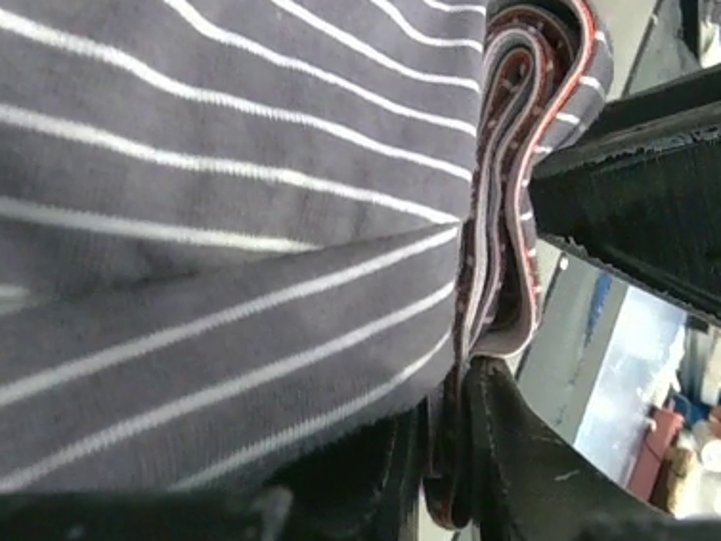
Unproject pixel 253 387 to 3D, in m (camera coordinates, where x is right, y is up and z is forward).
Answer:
(-0.011, -0.012, 0.078)

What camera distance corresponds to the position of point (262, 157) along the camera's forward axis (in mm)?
81

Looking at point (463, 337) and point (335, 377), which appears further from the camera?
point (463, 337)

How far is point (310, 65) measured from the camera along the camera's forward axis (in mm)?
87

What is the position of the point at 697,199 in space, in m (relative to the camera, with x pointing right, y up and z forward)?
(0.055, 0.012, 0.116)

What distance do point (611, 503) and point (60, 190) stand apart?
57 millimetres

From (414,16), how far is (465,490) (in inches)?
2.75

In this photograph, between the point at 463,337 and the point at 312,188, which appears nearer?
the point at 312,188

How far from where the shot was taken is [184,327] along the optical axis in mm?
73

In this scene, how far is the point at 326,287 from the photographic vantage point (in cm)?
8.6

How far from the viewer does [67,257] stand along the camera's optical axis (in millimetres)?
65

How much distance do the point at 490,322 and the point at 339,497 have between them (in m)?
0.05

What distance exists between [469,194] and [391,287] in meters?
0.02

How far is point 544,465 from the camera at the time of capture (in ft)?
0.28

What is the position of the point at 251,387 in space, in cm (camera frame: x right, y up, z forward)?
(-1.1, -1.2, 7.8)

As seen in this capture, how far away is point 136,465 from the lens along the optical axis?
67 millimetres

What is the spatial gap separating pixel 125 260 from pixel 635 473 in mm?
634

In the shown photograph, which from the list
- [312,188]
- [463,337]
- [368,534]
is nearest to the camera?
[368,534]

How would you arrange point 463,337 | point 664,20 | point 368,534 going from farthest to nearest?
point 664,20 > point 463,337 > point 368,534

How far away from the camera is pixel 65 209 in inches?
2.52

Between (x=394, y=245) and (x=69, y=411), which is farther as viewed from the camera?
(x=394, y=245)

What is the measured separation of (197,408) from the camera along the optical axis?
0.07 metres

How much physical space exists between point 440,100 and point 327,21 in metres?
0.02
